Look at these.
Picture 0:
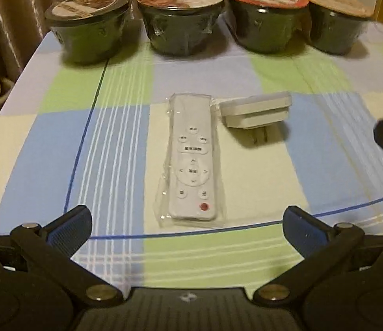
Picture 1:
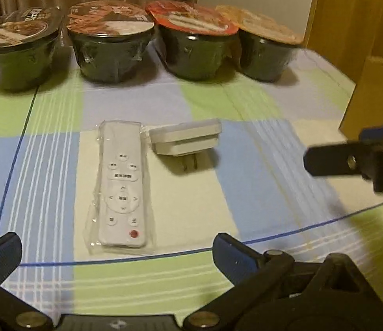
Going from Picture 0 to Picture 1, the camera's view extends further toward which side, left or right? right
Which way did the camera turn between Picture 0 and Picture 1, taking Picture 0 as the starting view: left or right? right
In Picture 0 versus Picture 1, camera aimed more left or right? left
